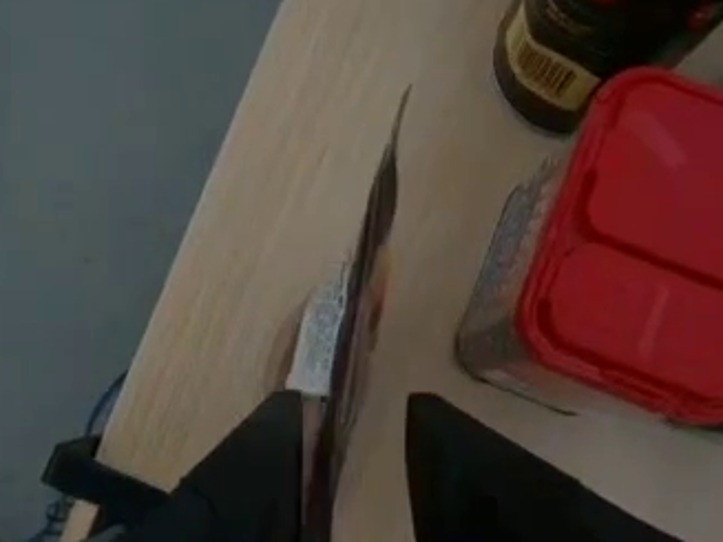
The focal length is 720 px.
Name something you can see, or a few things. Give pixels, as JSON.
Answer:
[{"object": "thin flat packet", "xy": [348, 317]}]

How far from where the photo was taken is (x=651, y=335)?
141mm

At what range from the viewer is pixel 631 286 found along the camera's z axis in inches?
5.61

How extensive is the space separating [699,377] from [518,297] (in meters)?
0.036

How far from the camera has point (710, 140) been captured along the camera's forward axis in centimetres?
14.9

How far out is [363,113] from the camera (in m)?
0.236

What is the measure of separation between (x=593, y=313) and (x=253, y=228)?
0.388 feet

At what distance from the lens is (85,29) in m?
1.205

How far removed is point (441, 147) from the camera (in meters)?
0.236

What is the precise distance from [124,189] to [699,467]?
1.074 metres

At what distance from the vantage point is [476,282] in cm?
22.3

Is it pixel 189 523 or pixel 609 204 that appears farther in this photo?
pixel 609 204

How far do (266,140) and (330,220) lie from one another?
0.110 feet

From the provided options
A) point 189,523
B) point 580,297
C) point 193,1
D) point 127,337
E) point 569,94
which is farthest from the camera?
point 193,1

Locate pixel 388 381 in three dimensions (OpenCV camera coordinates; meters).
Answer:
(0.008, 0.034, 0.221)

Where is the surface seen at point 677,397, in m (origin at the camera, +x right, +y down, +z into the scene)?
(0.059, 0.024, 0.140)

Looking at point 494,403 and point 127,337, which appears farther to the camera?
point 127,337

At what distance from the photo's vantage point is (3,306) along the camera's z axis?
1.107m
